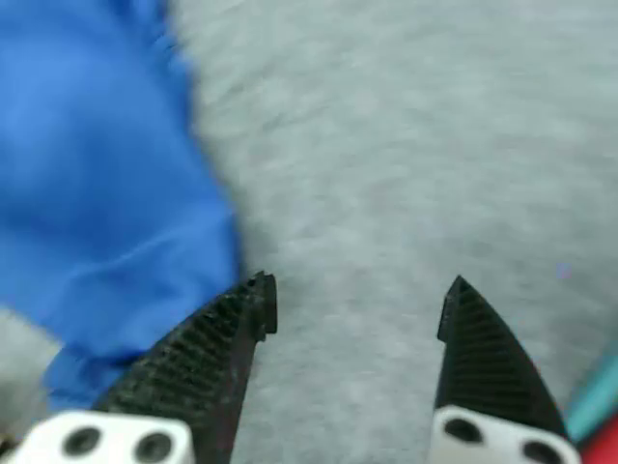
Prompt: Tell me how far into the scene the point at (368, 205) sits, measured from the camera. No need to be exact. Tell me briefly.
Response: Looks like 25 centimetres.

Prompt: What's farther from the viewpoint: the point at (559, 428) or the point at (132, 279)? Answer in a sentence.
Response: The point at (132, 279), it's more distant.

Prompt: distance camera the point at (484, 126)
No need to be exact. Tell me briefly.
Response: 24 centimetres or so.

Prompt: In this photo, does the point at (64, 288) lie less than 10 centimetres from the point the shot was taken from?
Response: No.

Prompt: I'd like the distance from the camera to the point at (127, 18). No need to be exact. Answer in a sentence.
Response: That's 23 centimetres.

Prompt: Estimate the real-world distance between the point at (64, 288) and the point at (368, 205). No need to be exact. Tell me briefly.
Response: Roughly 17 centimetres in a straight line.

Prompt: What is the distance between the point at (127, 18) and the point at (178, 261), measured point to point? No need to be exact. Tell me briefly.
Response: approx 13 centimetres

